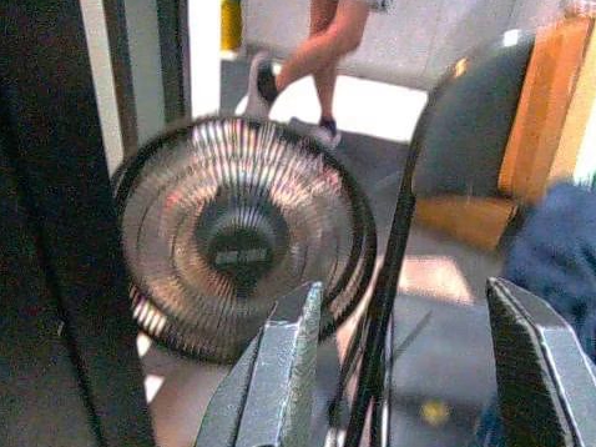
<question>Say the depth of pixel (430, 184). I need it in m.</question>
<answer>approximately 0.478 m</answer>
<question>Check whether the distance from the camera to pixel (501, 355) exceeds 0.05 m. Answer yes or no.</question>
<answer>yes</answer>
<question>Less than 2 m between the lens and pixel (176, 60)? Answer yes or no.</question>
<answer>yes</answer>
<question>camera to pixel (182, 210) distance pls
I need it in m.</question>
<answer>approximately 0.555 m</answer>
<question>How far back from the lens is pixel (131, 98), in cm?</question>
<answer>approximately 88.8 cm</answer>
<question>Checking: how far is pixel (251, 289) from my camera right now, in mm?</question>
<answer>approximately 589 mm</answer>
